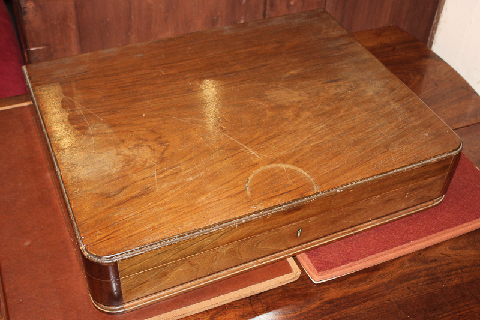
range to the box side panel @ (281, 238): 91.7 cm
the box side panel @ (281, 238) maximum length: 39.5 cm
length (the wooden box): 47.5 cm
